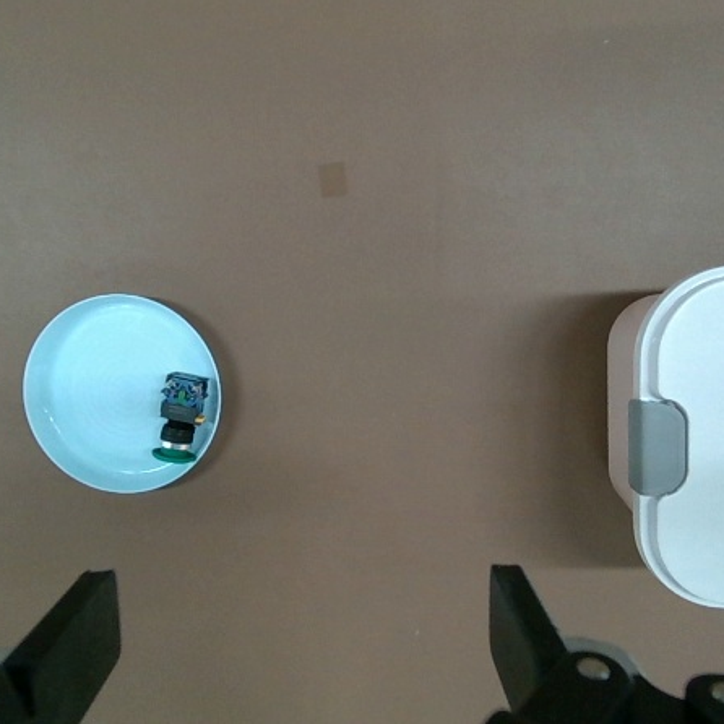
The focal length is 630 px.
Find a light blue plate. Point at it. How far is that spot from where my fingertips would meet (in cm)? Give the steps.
Where the fingertips would meet: pixel (308, 579), depth ≈ 16.4 cm
Light blue plate: pixel (91, 418), depth ≈ 59.2 cm
Forward = object depth − fingertip depth = 59.2 − 16.4 = 42.8 cm
Right of the fingertips ≈ -23.1 cm
Down from the fingertips ≈ 1.0 cm
Straight-line distance = √(forward² + right² + down²) = √(42.8² + (-23.1)² + 1.0²) = 48.6 cm
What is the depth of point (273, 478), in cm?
59.1
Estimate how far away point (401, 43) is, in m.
0.548
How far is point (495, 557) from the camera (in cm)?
58.7
